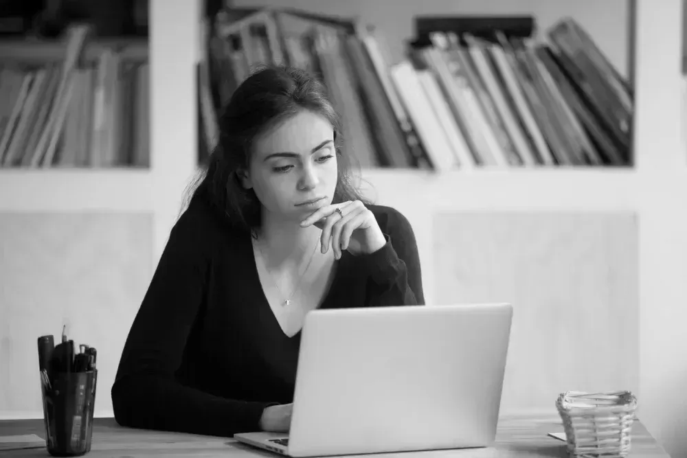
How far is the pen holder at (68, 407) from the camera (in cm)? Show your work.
Edges: (68, 372), (71, 456)
Actual size across the line of sight: about 12.0 cm
Apparent size = sqrt((71 - 68)^2 + (456 - 372)^2) = 84 px
Focal length: about 2070 px
Distance from the camera = focal length * actual size / apparent size = 2070 * 12.0 / 84 = 295.7 cm
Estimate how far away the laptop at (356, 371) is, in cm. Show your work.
Edges: (236, 434), (498, 422)
Actual size across the line of sight: about 37.2 cm
Apparent size = sqrt((498 - 236)^2 + (434 - 422)^2) = 262 px
Distance from the camera = focal length * actual size / apparent size = 2070 * 37.2 / 262 = 293.9 cm
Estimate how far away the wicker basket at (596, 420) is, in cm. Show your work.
Edges: (556, 407), (636, 407)
Actual size across the line of sight: about 11.5 cm
Apparent size = 636 - 556 = 80 px
Distance from the camera = focal length * actual size / apparent size = 2070 * 11.5 / 80 = 297.6 cm
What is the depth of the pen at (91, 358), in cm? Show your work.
Edges: (91, 347), (91, 370)
Actual size across the line of sight: about 3.4 cm
Apparent size = 370 - 347 = 23 px
Distance from the camera = focal length * actual size / apparent size = 2070 * 3.4 / 23 = 306.0 cm
